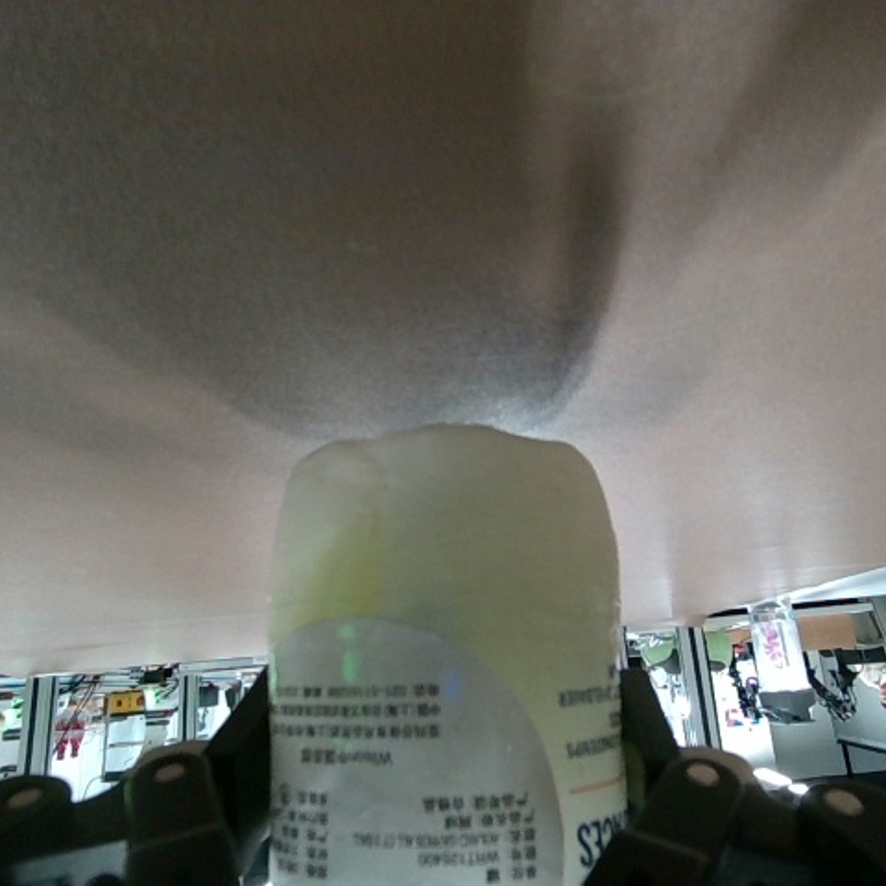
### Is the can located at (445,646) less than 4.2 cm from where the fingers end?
no

